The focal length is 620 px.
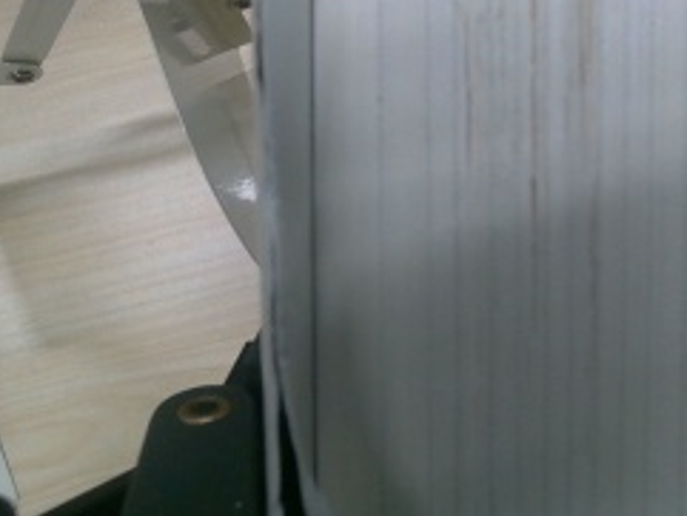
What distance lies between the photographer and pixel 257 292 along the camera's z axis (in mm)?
270

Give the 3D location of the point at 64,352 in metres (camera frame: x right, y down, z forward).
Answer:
(-0.119, 0.040, 0.276)

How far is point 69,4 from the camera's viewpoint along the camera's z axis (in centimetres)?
19.3

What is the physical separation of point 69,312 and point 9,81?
0.100 m

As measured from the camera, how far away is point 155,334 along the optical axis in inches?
10.82

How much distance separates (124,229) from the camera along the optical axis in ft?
0.910

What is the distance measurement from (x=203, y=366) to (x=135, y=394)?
31 millimetres

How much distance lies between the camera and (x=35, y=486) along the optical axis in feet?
0.901

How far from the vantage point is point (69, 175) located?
0.917ft

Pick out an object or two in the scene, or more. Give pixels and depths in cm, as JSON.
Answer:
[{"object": "scissor links", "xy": [41, 21], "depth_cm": 19.8}]

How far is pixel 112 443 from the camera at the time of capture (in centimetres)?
27.4

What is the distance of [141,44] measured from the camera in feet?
0.920

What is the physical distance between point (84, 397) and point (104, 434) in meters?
0.018

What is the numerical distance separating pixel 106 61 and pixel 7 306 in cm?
11.4

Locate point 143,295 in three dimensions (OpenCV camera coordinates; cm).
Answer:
(-8.5, 1.6, 27.6)
